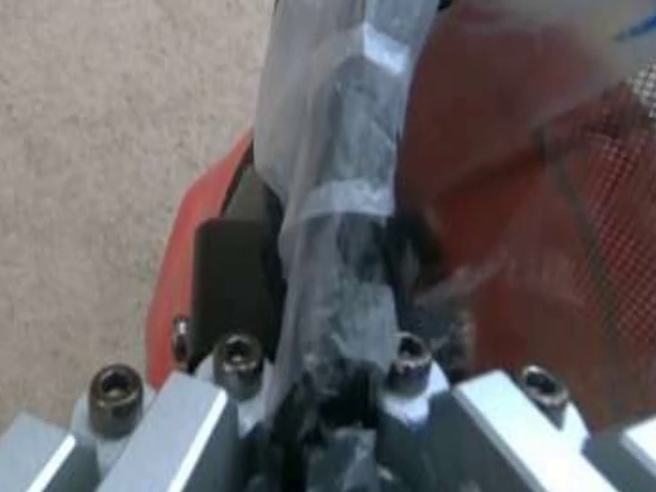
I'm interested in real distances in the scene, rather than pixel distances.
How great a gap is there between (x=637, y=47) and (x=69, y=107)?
0.397 metres

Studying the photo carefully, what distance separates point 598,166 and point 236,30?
401mm

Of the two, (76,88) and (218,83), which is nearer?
(76,88)

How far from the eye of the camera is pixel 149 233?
1.531ft

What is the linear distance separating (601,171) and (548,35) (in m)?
0.049

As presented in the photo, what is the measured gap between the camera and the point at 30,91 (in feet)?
1.466

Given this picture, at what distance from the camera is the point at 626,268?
0.715 feet

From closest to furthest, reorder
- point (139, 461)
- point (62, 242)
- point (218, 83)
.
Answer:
point (139, 461) < point (62, 242) < point (218, 83)

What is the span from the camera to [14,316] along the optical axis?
15.82 inches

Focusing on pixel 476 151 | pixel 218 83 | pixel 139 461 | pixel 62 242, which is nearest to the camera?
pixel 139 461

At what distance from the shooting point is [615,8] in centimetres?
18.1

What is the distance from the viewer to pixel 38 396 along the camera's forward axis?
398mm

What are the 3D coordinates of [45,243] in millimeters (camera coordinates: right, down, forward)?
(-205, -1, 424)

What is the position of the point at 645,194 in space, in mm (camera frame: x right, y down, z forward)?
(100, -13, 216)

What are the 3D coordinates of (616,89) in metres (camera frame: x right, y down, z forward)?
(0.087, -0.036, 0.203)

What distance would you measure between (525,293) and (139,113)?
14.04 inches

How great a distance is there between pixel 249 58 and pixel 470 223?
0.373 metres

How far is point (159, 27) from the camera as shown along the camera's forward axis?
1.698 ft

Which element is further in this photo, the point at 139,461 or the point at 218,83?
the point at 218,83

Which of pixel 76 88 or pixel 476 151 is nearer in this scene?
pixel 476 151

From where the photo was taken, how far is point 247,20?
56.6 centimetres

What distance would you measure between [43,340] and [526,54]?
34.8 centimetres

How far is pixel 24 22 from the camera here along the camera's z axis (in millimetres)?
457
